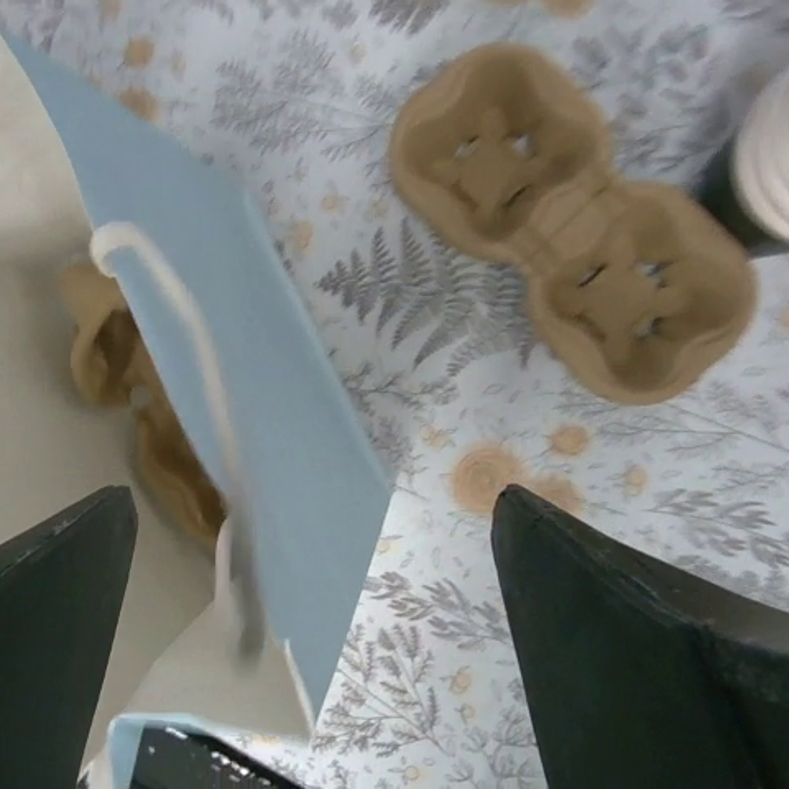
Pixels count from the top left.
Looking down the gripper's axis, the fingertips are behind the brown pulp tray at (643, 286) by 9.3 inches.
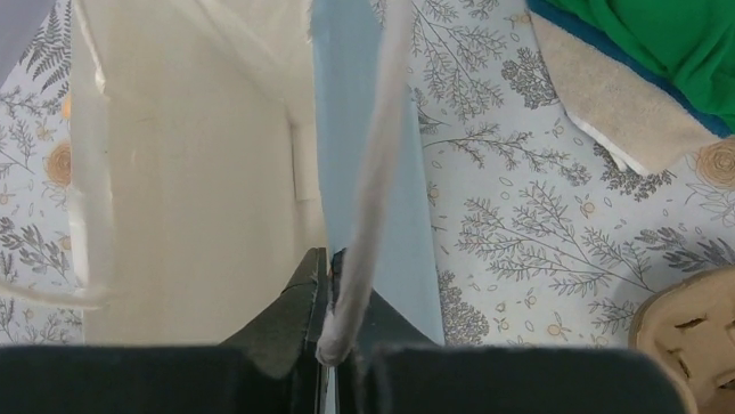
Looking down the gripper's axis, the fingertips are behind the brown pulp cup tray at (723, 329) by 2.4 inches.
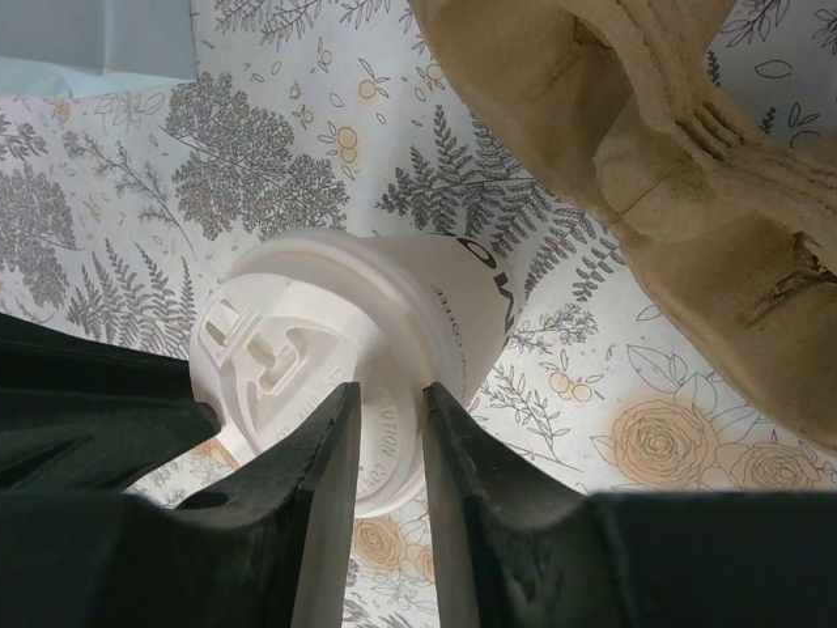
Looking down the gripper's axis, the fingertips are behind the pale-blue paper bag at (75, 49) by 6.6 inches.
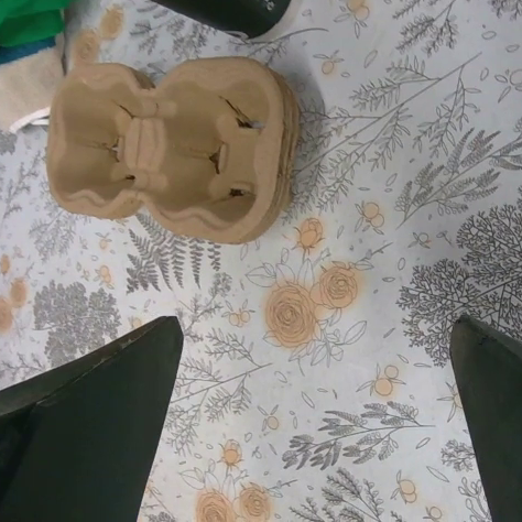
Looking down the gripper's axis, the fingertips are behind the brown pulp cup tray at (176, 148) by 6.7 inches.
